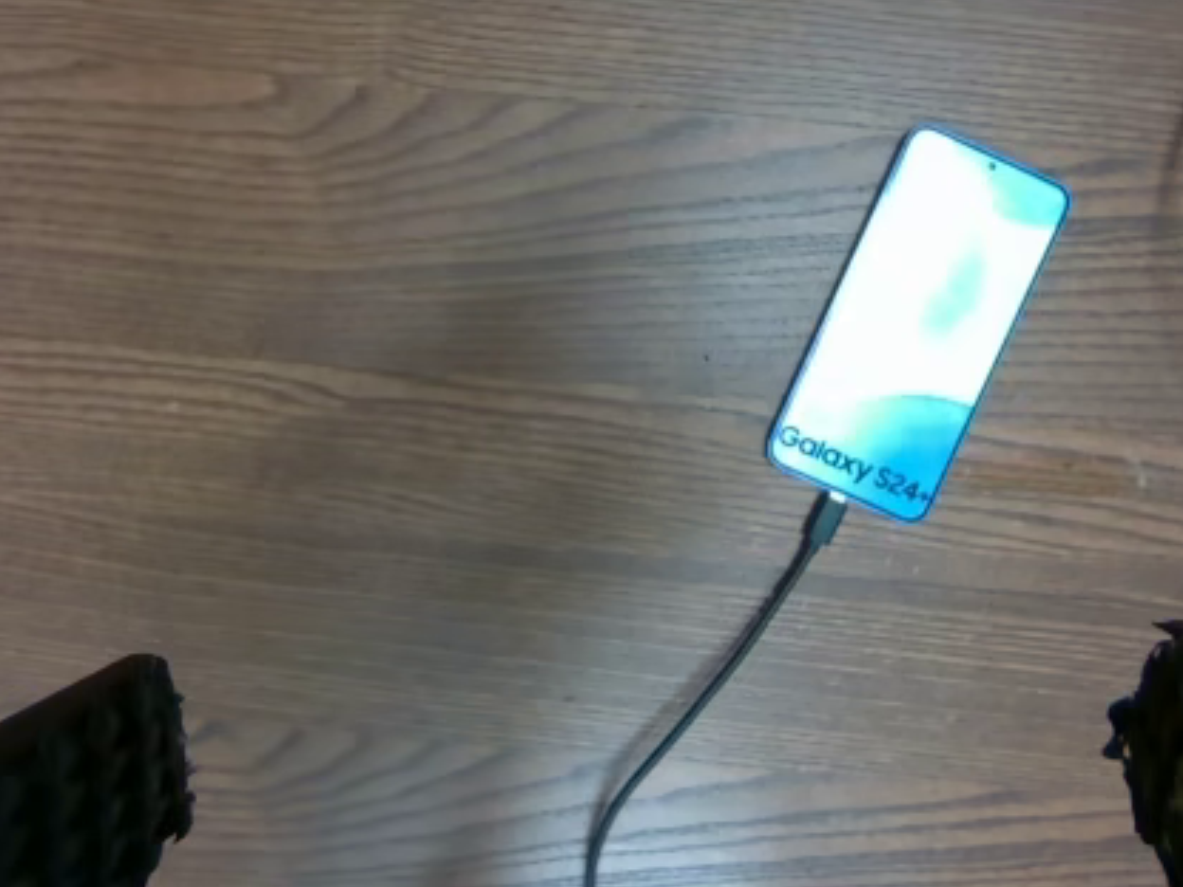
Prompt: how wide would u say the phone is
[mm] Tell me briefly.
Response: Roughly 74 mm.

Prompt: The phone — real length (mm)? Tell me briefly.
Response: Around 157 mm long.

